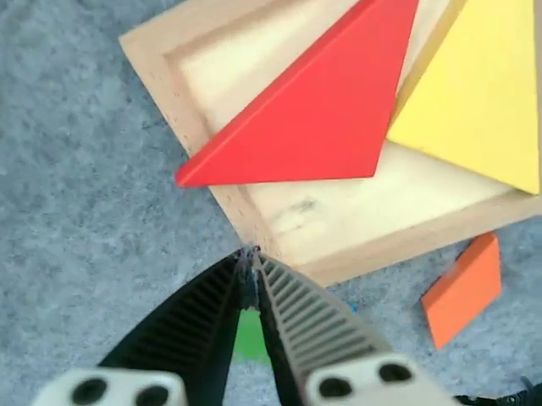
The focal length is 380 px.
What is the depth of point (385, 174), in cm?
14.4
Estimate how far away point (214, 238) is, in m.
0.159
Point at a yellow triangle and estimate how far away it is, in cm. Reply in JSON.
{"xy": [483, 94], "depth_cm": 12.1}
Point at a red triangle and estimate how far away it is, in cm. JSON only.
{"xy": [322, 118], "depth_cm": 12.1}
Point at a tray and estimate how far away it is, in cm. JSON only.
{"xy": [162, 51], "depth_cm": 10.9}
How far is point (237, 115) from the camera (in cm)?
12.1
